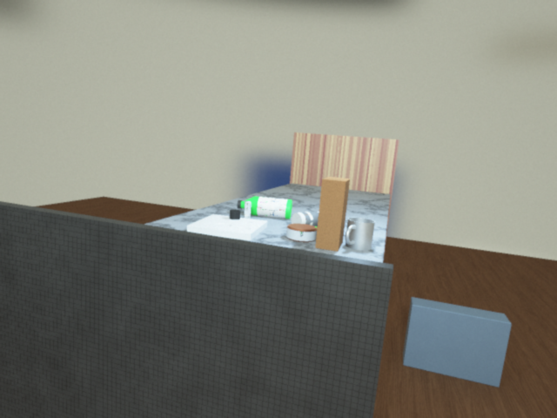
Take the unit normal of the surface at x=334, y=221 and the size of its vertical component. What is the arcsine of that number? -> 0 deg
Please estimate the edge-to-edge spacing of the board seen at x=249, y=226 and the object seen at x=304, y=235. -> 3 inches
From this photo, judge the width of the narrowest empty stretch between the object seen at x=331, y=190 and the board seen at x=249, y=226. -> 7 inches
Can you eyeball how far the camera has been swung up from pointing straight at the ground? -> 80 deg
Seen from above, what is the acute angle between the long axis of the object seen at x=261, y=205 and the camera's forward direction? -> 83 deg
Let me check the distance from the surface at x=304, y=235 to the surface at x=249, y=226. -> 6 inches
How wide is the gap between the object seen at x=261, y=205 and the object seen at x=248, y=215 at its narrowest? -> 2 inches
